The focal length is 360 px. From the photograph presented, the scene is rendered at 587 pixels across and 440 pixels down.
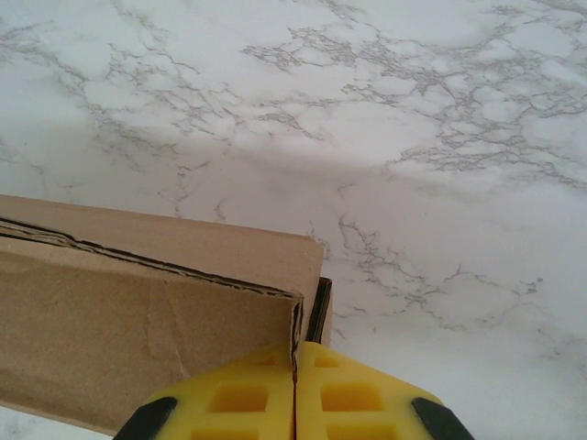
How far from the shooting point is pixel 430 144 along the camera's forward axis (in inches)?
11.97

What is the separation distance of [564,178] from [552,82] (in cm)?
10.0

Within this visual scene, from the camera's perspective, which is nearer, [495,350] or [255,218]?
[495,350]

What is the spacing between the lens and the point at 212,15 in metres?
0.399

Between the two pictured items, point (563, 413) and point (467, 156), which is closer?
point (563, 413)

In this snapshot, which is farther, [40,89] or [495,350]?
[40,89]

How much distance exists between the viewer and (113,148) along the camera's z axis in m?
0.335

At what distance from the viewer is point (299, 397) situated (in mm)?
66

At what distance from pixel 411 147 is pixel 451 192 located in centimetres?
5.1

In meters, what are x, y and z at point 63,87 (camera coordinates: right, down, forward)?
(-0.241, -0.142, 0.375)

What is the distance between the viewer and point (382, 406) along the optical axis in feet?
0.206

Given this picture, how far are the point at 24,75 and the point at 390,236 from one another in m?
0.419

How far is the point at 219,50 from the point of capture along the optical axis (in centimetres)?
37.4

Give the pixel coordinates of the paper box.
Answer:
(138,312)

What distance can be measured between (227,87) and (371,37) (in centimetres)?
15.3

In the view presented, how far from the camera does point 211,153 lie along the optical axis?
32.2 centimetres

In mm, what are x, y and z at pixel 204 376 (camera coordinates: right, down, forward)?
(-18, 31, 72)

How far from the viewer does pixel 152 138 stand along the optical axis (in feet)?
1.098
